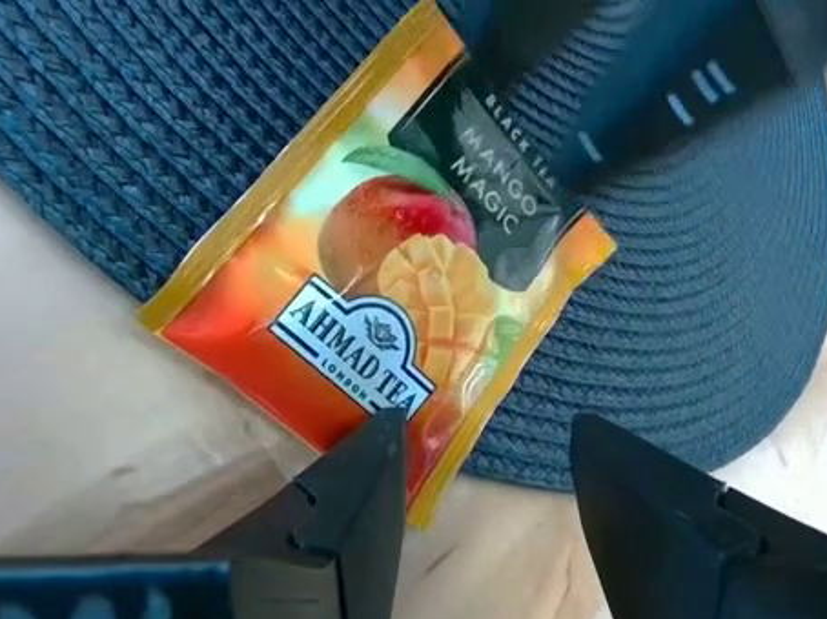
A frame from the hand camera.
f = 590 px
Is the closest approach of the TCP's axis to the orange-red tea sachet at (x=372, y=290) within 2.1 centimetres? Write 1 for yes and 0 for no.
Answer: 0
